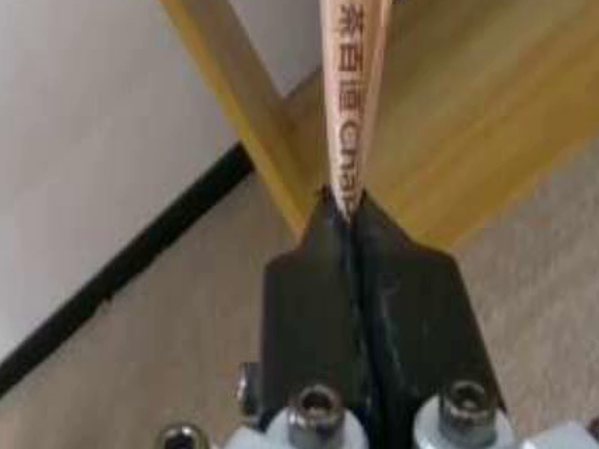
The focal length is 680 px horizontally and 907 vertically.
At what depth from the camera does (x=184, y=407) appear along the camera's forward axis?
911mm

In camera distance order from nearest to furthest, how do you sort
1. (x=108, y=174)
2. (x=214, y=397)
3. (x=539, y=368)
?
(x=539, y=368) → (x=214, y=397) → (x=108, y=174)

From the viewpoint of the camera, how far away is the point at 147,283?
1.185 metres

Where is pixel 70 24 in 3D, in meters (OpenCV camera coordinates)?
(-0.355, -0.235, 1.053)

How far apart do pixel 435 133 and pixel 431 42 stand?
169 mm

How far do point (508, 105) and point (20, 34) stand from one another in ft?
2.437

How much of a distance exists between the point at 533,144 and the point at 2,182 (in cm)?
84.7

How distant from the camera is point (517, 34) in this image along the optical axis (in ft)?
2.552

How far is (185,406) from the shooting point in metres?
0.908

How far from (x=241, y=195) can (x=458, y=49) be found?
456mm

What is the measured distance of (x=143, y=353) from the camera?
105.4cm

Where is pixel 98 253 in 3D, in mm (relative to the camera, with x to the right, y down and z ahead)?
(-355, 37, 1200)

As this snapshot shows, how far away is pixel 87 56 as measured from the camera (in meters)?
1.074

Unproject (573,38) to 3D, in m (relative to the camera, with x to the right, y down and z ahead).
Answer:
(0.285, -0.146, 0.712)

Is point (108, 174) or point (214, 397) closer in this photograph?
point (214, 397)

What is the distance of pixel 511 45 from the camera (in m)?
0.772

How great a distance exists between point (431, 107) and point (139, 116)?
0.530m

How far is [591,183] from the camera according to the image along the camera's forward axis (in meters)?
0.702

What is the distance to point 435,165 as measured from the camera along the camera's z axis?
0.727 metres

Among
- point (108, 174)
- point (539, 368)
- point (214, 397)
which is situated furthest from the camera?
point (108, 174)

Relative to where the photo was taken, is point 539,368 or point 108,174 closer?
point 539,368

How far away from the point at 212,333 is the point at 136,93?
34.0cm

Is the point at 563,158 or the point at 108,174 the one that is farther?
the point at 108,174
